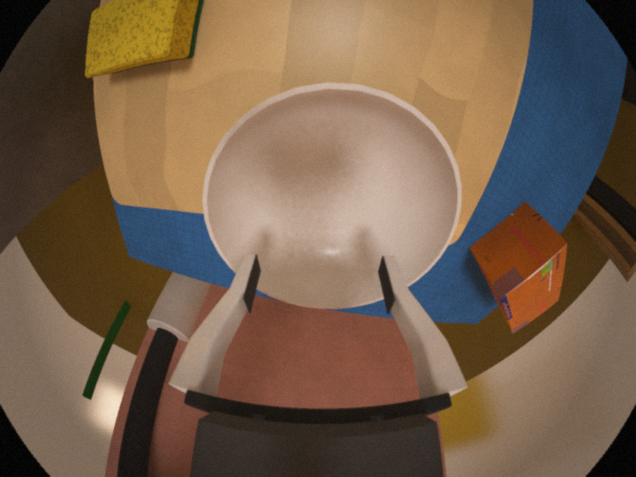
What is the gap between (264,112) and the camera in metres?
0.095

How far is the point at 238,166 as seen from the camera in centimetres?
12.8

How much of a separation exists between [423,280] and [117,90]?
362mm

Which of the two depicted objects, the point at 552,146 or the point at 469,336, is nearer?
the point at 552,146

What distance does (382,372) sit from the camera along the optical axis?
385mm

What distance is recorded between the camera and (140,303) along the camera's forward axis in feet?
4.925

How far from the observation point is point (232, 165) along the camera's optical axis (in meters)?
0.123

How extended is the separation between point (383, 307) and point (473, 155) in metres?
0.205

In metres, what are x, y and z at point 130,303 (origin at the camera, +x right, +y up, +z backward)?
(-1.793, -0.620, -1.534)

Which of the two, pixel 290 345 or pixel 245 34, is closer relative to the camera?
pixel 245 34

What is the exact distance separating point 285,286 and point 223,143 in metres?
0.121

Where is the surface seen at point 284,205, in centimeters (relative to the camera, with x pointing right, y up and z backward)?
(-2.6, 2.6, -17.0)

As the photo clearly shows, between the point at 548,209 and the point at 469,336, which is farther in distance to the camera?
the point at 469,336

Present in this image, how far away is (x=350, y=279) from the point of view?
188 millimetres

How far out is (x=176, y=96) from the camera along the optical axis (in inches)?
4.58

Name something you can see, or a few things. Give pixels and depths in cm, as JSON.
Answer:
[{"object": "box", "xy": [522, 265], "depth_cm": 14.1}, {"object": "bowl", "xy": [332, 193], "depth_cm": 16.4}]

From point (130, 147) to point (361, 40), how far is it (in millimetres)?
202

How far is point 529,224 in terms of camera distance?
0.150 meters
